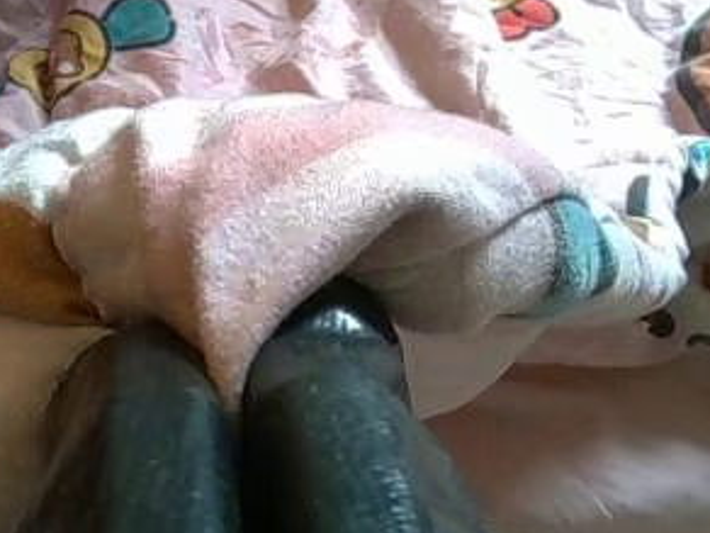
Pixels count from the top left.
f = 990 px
point 689,524 z-depth: 38.1cm.
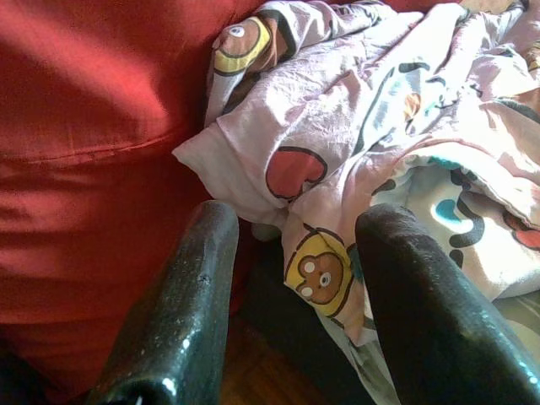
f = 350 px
point 23,97 z-depth: 19.3cm.
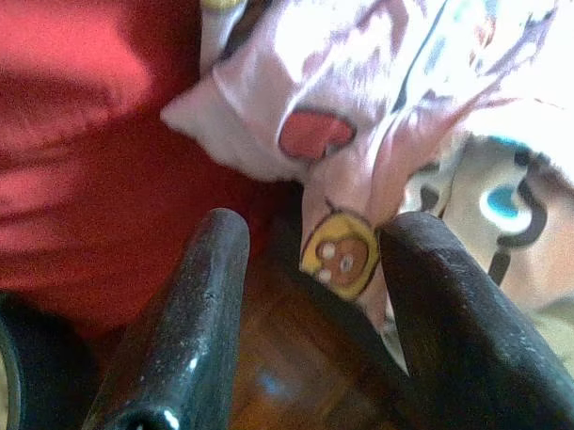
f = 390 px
point 9,131 z-depth: 20.8cm.
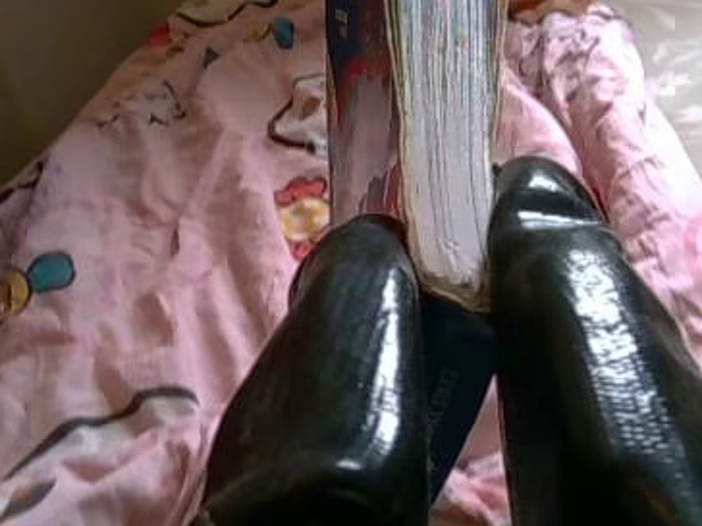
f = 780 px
point 218,261 z-depth: 71.0cm.
